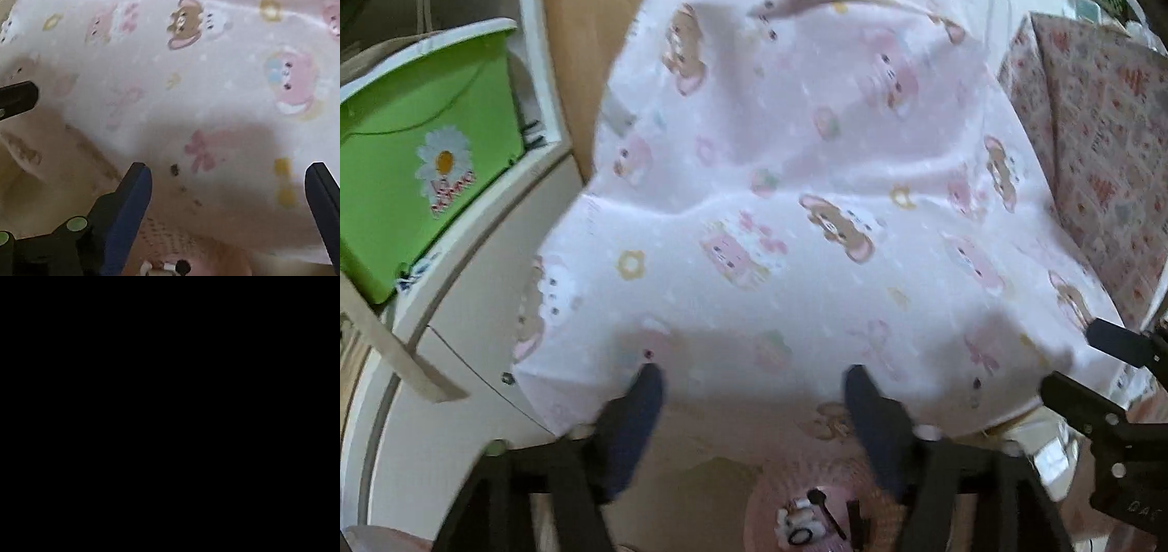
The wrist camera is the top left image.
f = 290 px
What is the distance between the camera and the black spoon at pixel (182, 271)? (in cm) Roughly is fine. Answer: I'd estimate 52 centimeters.
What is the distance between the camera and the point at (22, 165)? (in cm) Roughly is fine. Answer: I'd estimate 45 centimeters.
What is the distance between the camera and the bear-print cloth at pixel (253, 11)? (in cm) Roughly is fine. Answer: I'd estimate 28 centimeters.
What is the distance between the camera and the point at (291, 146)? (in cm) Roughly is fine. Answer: I'd estimate 18 centimeters.
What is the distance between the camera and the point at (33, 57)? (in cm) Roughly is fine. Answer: I'd estimate 28 centimeters.
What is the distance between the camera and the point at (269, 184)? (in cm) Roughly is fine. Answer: I'd estimate 17 centimeters.
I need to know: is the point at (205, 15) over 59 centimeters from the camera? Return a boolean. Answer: false
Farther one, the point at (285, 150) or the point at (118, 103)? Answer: Looks like the point at (118, 103).
